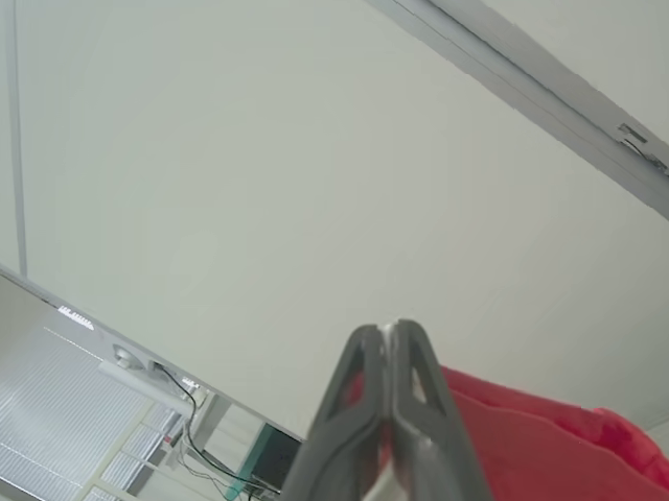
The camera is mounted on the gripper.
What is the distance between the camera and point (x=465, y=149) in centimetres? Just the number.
63.3
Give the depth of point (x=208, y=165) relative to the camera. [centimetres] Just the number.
81.0
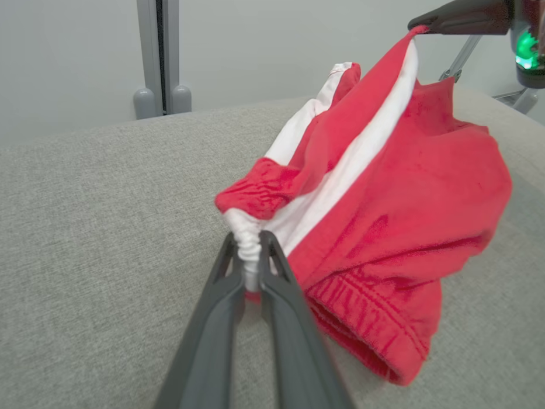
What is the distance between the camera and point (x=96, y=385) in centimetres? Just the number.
10.3
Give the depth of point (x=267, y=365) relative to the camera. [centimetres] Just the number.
12.1
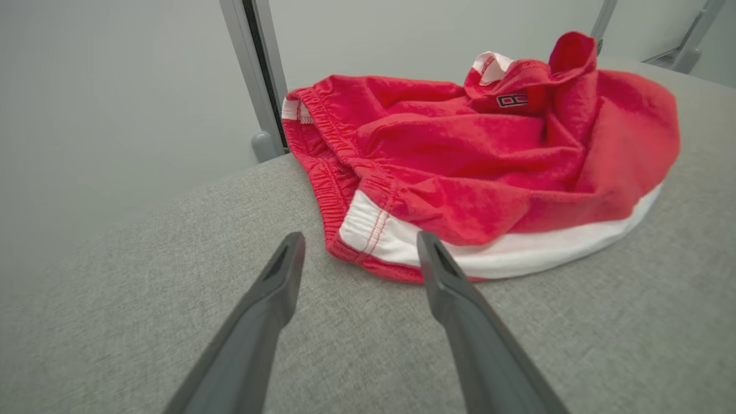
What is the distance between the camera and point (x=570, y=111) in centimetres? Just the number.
18.2
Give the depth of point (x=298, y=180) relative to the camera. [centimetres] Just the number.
21.5
